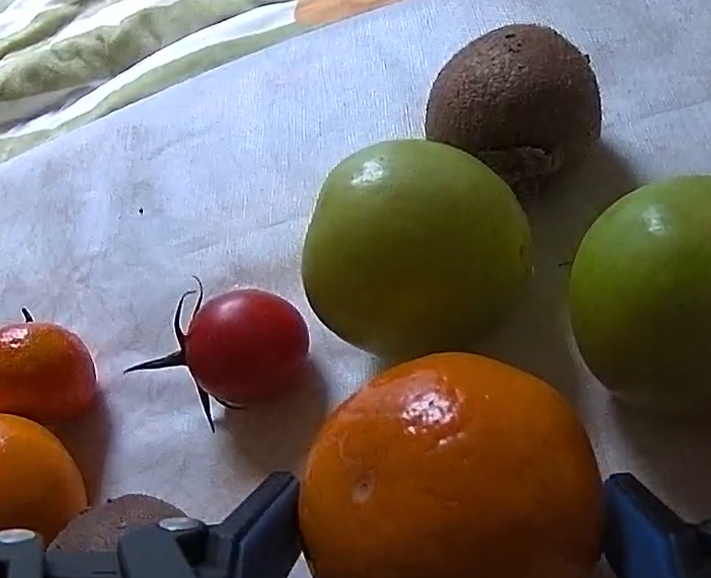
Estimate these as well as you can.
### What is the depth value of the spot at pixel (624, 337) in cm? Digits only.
14.8

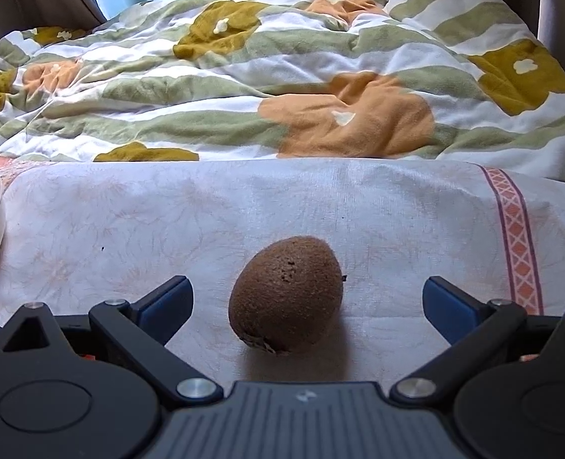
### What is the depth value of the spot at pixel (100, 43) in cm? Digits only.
106.5

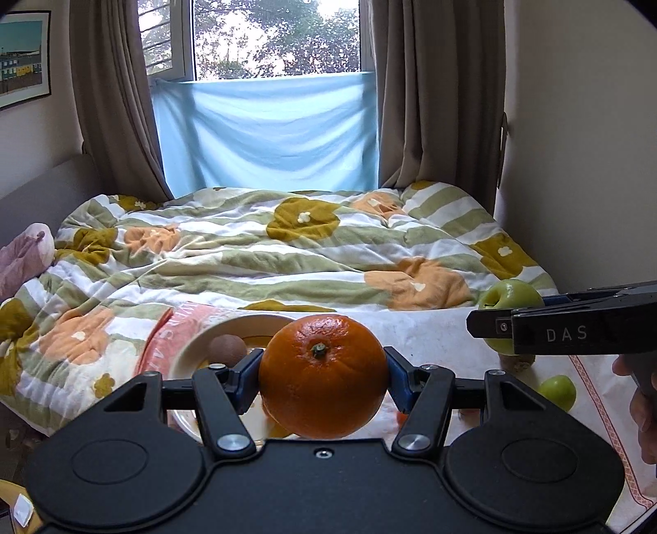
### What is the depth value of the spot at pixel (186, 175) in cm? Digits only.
149.2

